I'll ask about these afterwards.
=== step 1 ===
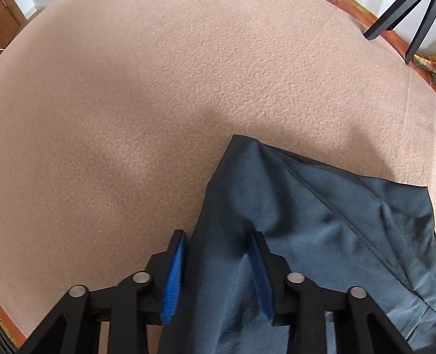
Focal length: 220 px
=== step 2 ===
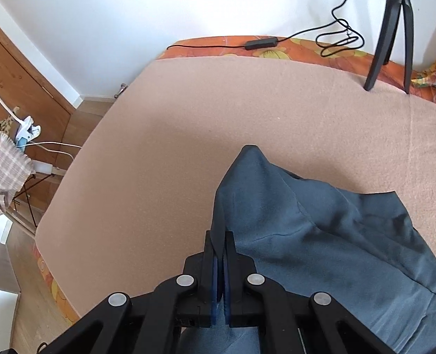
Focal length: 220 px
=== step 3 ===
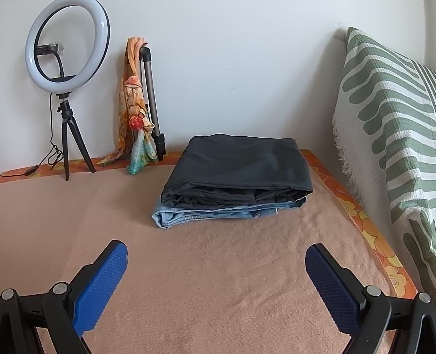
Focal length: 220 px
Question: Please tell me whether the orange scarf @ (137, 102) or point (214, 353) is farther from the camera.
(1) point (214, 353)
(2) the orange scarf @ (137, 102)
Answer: 2

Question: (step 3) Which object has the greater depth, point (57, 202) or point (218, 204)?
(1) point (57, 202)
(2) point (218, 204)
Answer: 1

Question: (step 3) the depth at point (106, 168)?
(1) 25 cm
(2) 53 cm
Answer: 2

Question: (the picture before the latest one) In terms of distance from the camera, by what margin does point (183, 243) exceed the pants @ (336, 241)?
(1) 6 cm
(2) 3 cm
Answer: 1

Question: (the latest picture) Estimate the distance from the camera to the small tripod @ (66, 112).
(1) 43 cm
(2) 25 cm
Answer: 1

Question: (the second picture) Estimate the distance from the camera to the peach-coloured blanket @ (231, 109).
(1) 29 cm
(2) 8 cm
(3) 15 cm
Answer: 1

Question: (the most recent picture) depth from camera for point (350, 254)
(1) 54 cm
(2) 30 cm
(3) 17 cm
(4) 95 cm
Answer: 2

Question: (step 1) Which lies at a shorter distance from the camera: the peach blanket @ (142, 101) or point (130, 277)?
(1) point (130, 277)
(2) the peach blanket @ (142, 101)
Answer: 1

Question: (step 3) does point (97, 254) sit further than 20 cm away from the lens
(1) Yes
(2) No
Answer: 1

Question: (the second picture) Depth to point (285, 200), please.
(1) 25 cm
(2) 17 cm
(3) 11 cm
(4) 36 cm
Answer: 2

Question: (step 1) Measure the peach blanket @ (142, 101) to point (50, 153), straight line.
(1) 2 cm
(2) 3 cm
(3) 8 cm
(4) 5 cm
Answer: 3

